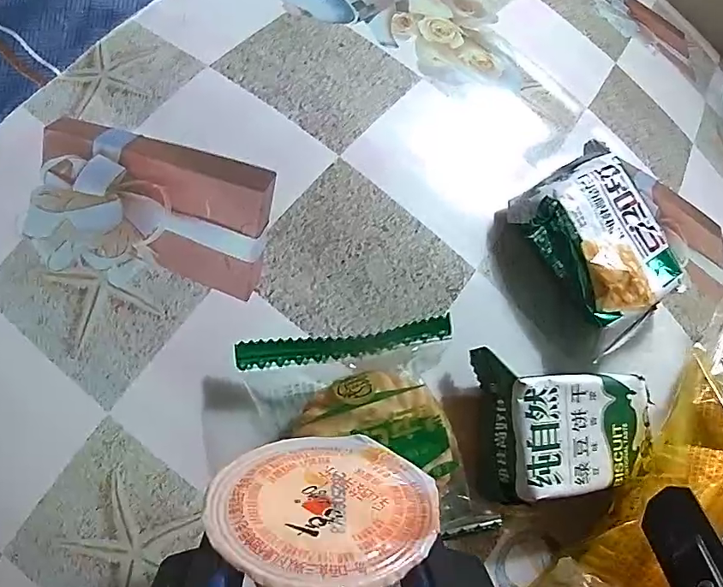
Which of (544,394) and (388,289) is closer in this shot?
(544,394)

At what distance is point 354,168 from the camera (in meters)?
0.20

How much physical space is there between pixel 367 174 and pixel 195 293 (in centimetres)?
7.9

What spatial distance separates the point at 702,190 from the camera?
0.26 m

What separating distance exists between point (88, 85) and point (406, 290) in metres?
0.15

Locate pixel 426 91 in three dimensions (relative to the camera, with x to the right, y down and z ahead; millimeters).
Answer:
(29, -90, 220)

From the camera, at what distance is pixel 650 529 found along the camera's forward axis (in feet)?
0.41

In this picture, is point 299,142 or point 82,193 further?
point 299,142

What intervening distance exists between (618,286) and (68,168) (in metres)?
0.21

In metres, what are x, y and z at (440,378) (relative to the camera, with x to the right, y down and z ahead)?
(0.028, 0.030, 0.183)

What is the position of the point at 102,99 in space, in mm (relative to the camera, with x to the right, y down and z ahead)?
(-100, -81, 182)

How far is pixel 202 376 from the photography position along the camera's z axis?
162 mm

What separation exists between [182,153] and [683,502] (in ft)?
0.67

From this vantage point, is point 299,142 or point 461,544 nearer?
point 461,544

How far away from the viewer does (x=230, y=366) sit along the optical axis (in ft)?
0.54

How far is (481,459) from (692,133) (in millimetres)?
254

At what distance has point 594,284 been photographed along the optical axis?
0.606 ft

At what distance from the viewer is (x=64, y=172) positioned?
170 mm

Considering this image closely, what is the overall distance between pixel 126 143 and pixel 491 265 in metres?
0.15

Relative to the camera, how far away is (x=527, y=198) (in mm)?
198

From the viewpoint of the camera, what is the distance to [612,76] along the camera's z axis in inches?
10.42
